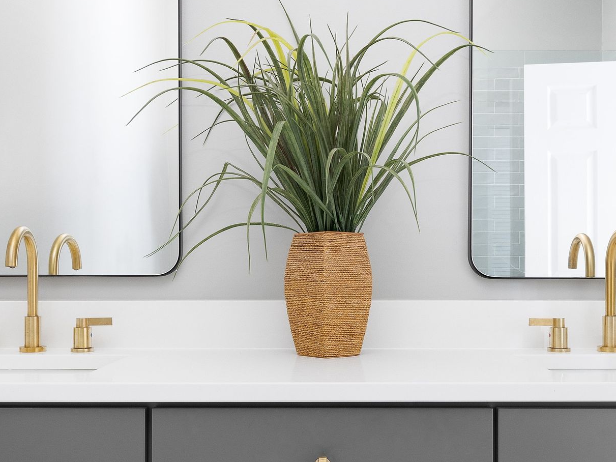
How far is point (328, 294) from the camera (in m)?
1.506
